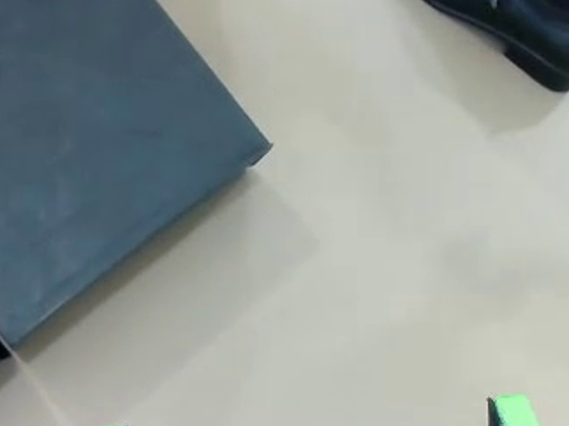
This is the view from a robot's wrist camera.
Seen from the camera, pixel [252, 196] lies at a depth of 481 mm.
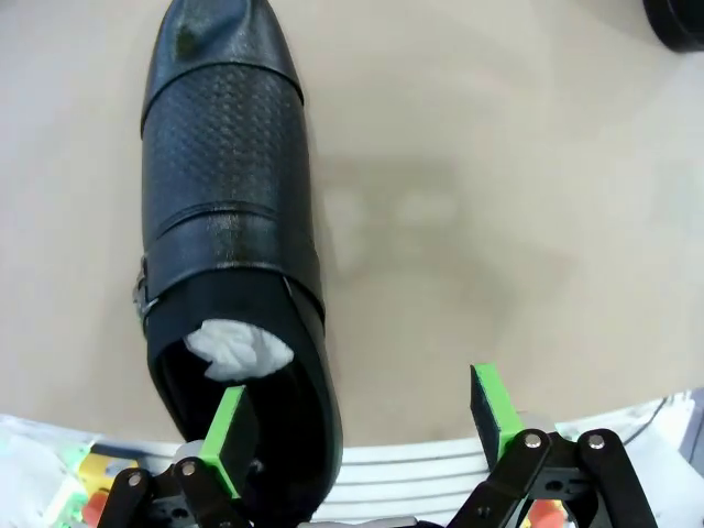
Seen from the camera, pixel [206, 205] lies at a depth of 134 mm.
